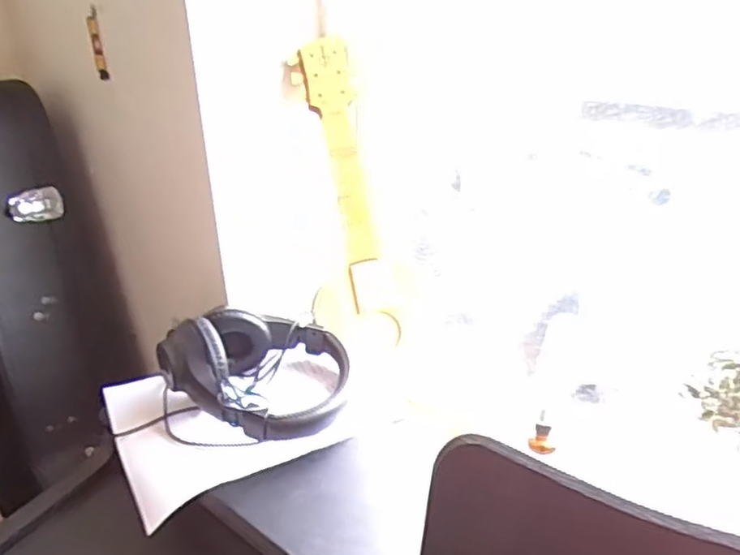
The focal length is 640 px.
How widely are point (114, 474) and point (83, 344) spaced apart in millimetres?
403

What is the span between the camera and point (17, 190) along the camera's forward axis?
0.896 m

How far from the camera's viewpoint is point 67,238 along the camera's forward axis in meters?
0.967

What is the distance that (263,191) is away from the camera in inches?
32.73

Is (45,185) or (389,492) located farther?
(45,185)

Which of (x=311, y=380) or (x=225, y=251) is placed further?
(x=225, y=251)

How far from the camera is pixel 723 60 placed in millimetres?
1300

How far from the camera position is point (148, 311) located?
1.001 meters

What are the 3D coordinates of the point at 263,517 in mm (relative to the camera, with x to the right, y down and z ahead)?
(-89, 201, 540)

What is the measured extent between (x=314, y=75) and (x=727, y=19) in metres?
0.965

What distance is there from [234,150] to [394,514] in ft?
1.555

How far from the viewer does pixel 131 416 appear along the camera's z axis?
2.179 feet

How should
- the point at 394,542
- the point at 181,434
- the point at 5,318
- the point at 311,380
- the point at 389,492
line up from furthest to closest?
the point at 5,318
the point at 311,380
the point at 181,434
the point at 389,492
the point at 394,542

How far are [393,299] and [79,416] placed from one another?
1.768 ft

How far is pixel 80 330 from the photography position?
987 mm

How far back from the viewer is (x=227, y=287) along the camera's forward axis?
818 mm

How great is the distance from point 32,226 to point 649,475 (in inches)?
34.52

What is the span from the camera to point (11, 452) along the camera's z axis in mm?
1161

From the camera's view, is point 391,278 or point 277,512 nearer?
point 277,512

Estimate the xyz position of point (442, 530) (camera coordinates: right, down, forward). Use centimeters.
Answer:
(5.2, 18.1, 46.0)

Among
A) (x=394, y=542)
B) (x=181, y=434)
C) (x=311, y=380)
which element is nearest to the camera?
(x=394, y=542)

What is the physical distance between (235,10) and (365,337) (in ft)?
1.345

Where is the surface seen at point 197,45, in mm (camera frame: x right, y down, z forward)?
(-191, -257, 714)
